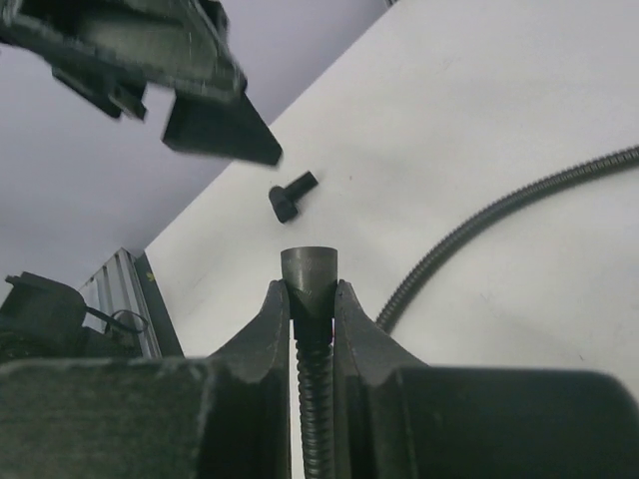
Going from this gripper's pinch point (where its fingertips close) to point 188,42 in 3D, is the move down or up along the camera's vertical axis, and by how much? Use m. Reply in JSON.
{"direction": "up", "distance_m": 0.094}

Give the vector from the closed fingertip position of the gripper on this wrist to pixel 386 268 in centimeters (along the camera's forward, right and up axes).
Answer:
(18.8, 5.9, -0.3)

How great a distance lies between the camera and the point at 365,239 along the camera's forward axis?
374 millimetres

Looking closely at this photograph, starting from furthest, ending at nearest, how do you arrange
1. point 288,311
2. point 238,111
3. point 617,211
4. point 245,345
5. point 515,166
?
point 515,166, point 617,211, point 238,111, point 288,311, point 245,345

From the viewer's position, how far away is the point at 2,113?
0.555m

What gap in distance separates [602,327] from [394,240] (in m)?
0.169

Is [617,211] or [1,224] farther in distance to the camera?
[1,224]

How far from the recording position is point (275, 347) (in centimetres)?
8.5

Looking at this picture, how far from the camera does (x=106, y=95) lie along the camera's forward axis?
198mm

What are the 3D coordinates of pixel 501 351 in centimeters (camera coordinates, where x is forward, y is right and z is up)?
(24.4, 11.4, -6.8)

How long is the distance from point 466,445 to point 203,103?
0.245 meters

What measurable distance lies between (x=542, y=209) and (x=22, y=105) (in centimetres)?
68.3

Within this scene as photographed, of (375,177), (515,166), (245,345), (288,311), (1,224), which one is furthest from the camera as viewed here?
(1,224)

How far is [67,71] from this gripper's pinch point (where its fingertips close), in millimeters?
148

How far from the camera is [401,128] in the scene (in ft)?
1.495

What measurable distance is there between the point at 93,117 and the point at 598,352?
2.300 ft

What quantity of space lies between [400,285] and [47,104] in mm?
592

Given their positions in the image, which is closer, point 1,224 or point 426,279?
point 426,279

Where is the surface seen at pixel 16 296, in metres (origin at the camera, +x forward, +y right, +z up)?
(0.358, -0.283, -0.048)

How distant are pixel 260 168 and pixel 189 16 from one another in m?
0.459

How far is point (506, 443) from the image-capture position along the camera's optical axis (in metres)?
0.030

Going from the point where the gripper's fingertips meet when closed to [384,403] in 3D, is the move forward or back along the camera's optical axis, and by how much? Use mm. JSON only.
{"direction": "back", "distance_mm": 108}

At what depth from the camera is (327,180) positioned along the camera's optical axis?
0.473 metres

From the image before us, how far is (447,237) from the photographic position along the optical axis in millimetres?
319

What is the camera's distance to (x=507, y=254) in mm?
283

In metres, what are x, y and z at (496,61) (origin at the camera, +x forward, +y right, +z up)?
(0.434, 0.198, 0.206)

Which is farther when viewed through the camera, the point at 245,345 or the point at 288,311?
the point at 288,311
